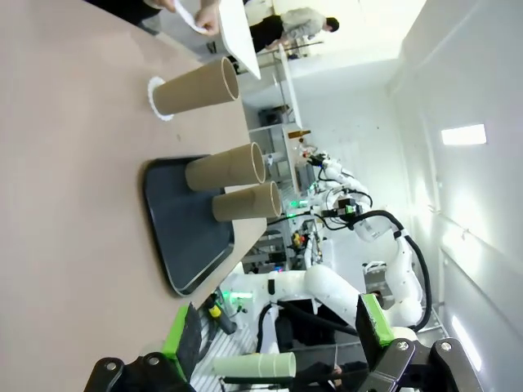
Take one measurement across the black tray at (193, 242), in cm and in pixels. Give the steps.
Real span ≈ 26.0 cm
Edges: (175, 158), (204, 279)
Apparent span = √((204 - 175)² + (279 - 158)²) = 124 px
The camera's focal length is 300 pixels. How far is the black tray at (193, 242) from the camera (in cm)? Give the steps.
Depth = focal length · real span / apparent span = 300 · 26.0 / 124 = 62.9 cm
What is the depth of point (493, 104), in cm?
200.7
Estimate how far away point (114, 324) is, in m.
0.355
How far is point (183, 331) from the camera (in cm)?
11.1
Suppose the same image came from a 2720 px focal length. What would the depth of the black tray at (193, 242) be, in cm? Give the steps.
Depth = focal length · real span / apparent span = 2720 · 26.0 / 124 = 570.3 cm
